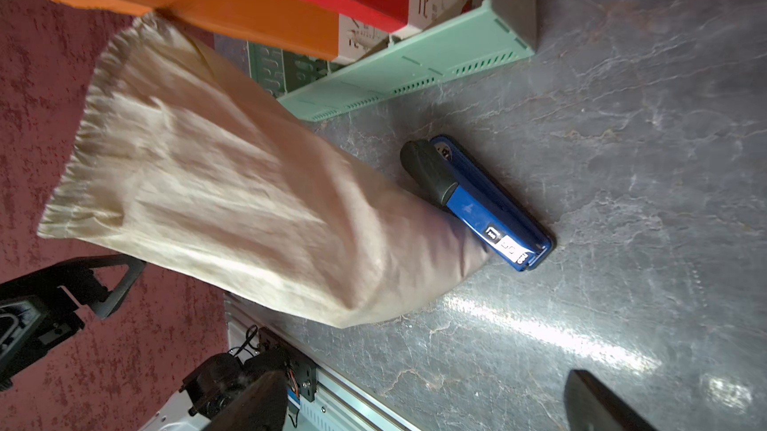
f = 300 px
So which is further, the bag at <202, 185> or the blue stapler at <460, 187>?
the blue stapler
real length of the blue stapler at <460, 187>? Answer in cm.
roughly 14.3 centimetres
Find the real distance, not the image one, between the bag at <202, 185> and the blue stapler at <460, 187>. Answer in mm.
roughly 186 millimetres
